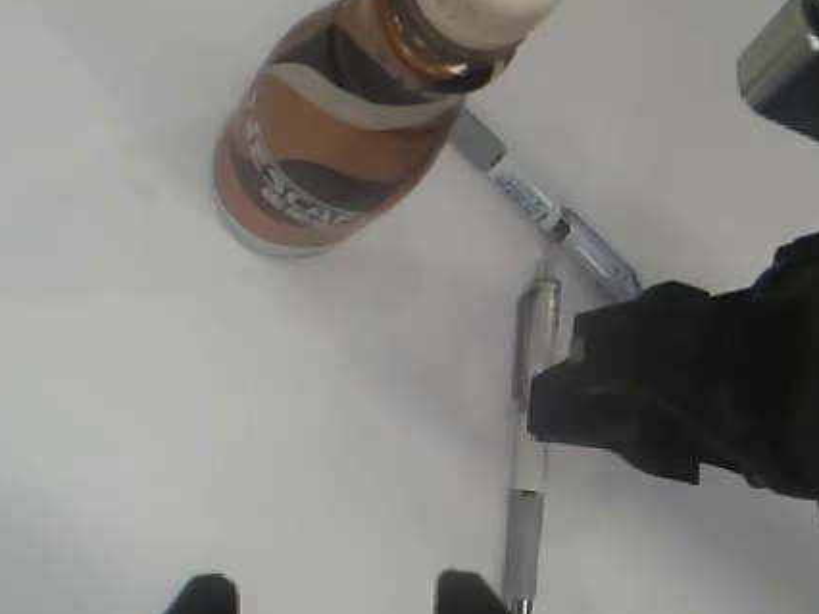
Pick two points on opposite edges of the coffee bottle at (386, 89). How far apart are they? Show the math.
Physical span ≈ 4.9 cm
Opposite edges: (301, 23), (447, 136)
Span in the image = √((447 - 301)² + (136 - 23)²) = 185 px
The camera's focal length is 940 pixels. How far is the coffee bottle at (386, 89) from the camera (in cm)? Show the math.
Depth = focal length × physical span / span in the image = 940 × 4.9 / 185 = 24.9 cm
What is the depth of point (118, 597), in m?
0.314
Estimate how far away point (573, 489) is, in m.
0.377
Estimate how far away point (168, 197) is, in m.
0.334
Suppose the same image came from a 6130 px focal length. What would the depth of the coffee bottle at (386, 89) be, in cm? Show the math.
Depth = focal length × physical span / span in the image = 6130 × 4.9 / 185 = 162.4 cm
